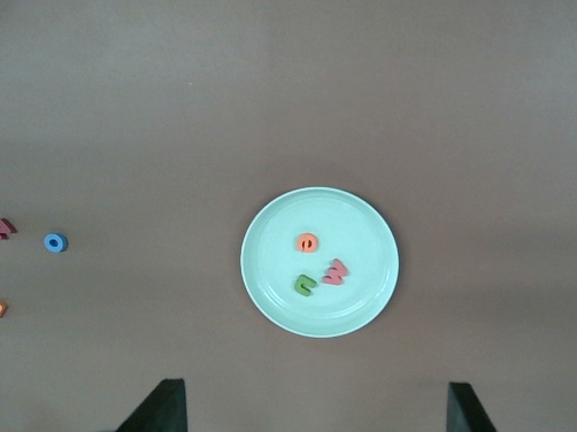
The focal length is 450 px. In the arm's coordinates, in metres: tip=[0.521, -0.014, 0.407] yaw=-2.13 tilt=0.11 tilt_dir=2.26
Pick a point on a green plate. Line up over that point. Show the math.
Green plate: at (272, 297)
Spot straight below the gripper: (348, 207)
Gap right in the picture ≈ -0.102 m
Gap up in the picture ≈ -0.118 m
Picture right, in the arm's axes = (cos(yaw), sin(yaw)) = (cos(-2.13), sin(-2.13)) = (-0.531, -0.848)
Picture up, in the arm's axes = (-sin(yaw), cos(yaw)) = (0.848, -0.531)
Move = gap right × picture right + gap up × picture up = -0.102 × (-0.531, -0.848) + (-0.118) × (0.848, -0.531) = (-0.046, 0.149) m
Goal = tip + move = (0.521, -0.014) + (-0.046, 0.149) = (0.475, 0.135) m
Length of the move = √((-0.046)² + 0.149²) = 0.156 m
Lined up before moving (within 0.02 m)? 0.156 ≥ 0.02, so no
